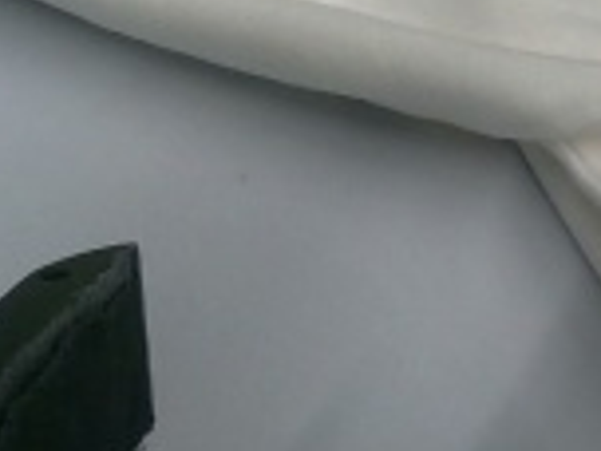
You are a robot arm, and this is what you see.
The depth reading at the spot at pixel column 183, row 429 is 140 millimetres.
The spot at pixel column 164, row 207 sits 162 millimetres from the camera.
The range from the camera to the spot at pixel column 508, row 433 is 141 millimetres.
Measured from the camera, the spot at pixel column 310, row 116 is 176 millimetres away.
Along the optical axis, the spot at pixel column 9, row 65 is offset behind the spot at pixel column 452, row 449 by 39 millimetres.
